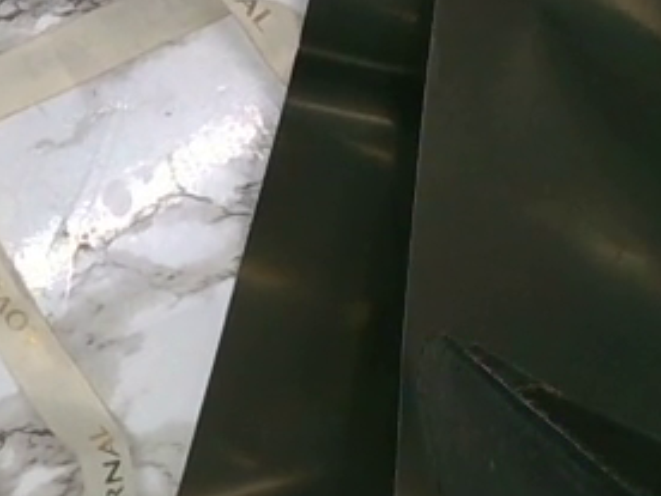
Checking: how far is point [279, 348] from my camera right now? No need to be exact. Write numbers in words.
=> Thirty-nine centimetres.
Checking: how far is point [319, 446] from my camera right now? No need to be exact. Write numbers in words.
=> Thirty-nine centimetres.
Checking: how far is point [183, 34] from my camera right now? No need to be exact. Write numbers in words.
=> Thirty-eight centimetres.
Checking: how far is point [401, 240] from my camera right now? No need to be exact. Write numbers in words.
=> Thirty-nine centimetres.
Checking: how far is point [616, 298] from my camera right now? No need to be exact. Write numbers in words.
=> Thirty-nine centimetres.
